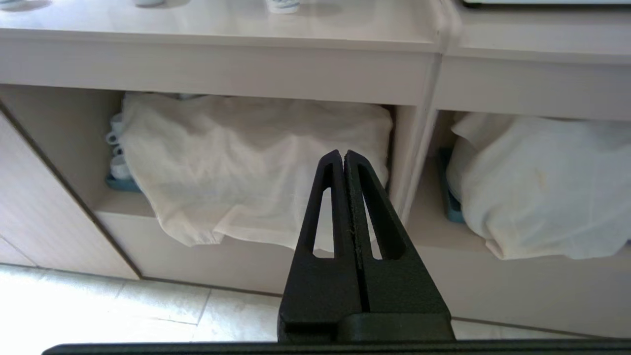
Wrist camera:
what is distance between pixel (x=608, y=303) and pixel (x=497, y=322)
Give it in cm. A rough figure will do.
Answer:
29cm
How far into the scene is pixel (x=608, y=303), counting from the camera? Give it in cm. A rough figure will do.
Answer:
86cm
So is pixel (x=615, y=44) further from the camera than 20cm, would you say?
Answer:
yes
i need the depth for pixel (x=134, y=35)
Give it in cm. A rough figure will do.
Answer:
50cm
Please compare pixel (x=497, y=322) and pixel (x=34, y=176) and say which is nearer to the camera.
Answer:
pixel (x=34, y=176)
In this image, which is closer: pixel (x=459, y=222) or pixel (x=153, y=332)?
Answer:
pixel (x=459, y=222)
